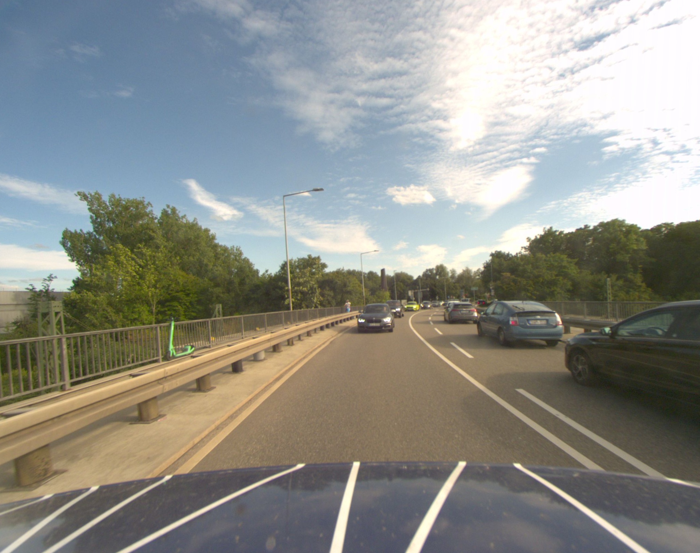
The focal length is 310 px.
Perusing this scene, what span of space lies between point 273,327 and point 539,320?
1203cm

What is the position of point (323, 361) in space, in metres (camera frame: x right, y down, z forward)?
(-0.75, 2.41, 8.70)

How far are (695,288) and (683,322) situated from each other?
75505 millimetres

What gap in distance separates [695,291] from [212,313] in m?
83.5

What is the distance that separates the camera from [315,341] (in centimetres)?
1245

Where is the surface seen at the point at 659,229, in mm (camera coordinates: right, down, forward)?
(62128, -9253, 62539)

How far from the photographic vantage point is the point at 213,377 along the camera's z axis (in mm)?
4916

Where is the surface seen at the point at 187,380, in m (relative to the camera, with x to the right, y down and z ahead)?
(-2.23, 1.43, 4.23)

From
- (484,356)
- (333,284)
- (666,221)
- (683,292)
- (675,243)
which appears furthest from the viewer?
(666,221)

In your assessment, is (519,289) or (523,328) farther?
(519,289)

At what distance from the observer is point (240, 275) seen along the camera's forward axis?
5239 cm

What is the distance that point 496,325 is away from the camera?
10393 mm

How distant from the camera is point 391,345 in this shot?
11373 mm

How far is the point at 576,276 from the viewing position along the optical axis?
54.6 metres

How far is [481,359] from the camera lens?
854 centimetres

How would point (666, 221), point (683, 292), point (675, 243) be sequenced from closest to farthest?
point (683, 292) < point (675, 243) < point (666, 221)

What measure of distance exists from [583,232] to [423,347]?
7344 centimetres

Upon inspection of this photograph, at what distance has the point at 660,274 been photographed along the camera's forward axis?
62.3m

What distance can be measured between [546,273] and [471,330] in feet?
147

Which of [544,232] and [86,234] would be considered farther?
[544,232]

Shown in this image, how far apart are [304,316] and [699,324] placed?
1975 cm

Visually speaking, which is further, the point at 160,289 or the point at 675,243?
the point at 675,243

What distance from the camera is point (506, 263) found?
61.9 metres
